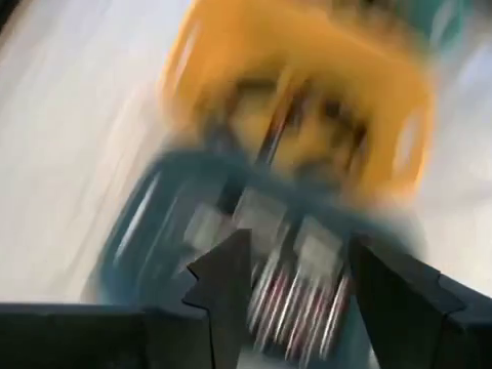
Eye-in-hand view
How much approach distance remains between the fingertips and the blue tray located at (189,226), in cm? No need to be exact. 8 centimeters
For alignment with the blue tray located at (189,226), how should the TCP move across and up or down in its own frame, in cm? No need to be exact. 6 centimeters left, 3 centimeters down
